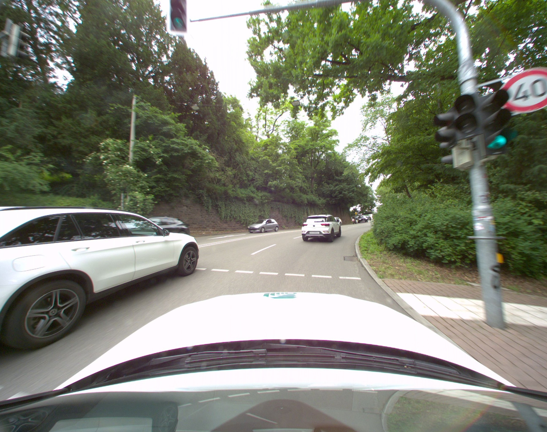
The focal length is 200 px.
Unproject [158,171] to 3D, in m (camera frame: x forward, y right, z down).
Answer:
(15.22, -8.84, -3.16)

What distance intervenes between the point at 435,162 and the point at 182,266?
602 inches

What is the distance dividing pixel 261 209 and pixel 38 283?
24065 millimetres

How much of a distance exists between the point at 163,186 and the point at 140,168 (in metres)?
2.06

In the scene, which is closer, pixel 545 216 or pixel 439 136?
pixel 439 136

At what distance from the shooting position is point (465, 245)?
5.54 m

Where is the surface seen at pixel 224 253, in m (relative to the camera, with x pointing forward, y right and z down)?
(8.25, -2.14, 1.54)

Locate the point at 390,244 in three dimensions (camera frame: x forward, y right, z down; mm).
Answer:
(7496, 4138, 1081)

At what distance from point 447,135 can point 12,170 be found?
15679 millimetres

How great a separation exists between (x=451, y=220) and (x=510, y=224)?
1151 millimetres

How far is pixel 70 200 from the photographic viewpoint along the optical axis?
44.0 feet

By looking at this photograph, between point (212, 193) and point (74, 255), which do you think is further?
point (212, 193)

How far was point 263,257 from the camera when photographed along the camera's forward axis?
739 cm

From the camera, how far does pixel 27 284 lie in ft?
7.43

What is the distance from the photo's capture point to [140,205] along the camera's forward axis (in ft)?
45.4

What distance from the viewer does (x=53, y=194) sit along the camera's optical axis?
50.9 ft

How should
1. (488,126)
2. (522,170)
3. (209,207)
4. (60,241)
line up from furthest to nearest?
(209,207) > (522,170) > (488,126) > (60,241)

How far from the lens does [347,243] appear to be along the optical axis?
36.4 ft

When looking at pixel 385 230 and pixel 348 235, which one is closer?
pixel 385 230

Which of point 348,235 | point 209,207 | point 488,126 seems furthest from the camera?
point 209,207

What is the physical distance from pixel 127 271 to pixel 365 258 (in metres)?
6.57

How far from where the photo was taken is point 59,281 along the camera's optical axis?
99.0 inches

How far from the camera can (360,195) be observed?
4527 centimetres
